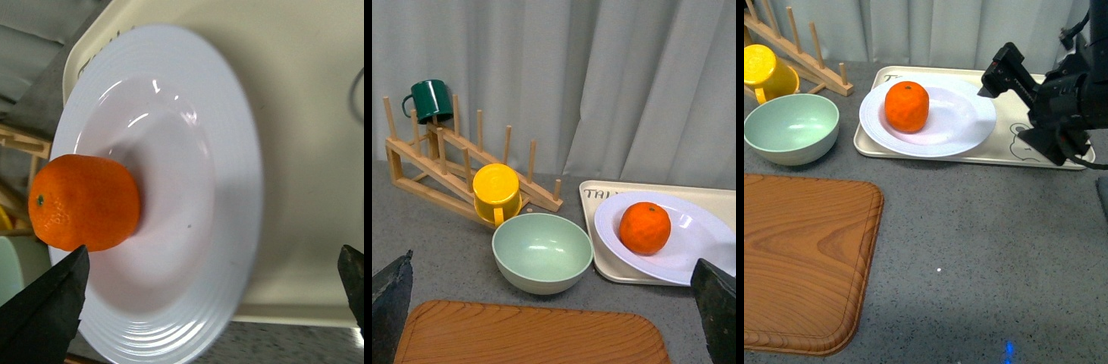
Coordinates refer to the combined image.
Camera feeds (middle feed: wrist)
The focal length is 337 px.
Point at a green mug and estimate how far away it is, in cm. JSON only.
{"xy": [431, 100], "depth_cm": 63.9}
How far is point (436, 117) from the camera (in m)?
0.662
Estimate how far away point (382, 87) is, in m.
0.666
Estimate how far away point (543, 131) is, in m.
0.685
